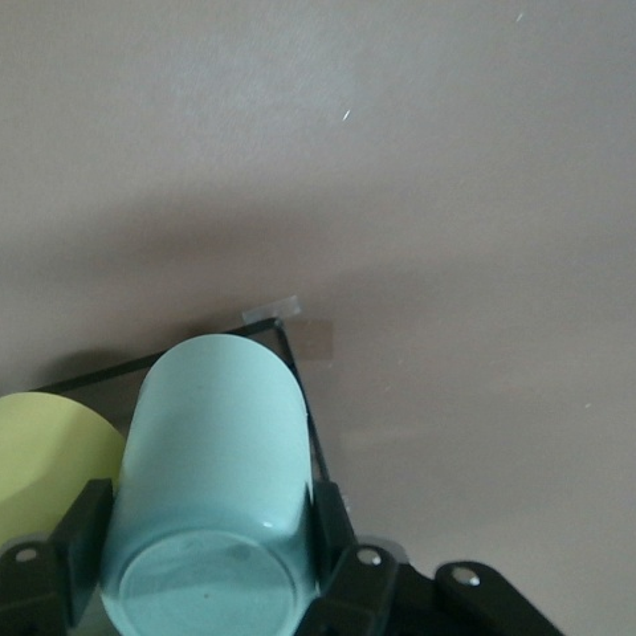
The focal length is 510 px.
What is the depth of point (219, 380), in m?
0.18
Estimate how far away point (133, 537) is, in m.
0.13
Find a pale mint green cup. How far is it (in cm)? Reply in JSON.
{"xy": [207, 557], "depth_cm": 12.8}
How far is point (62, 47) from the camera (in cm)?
23.2
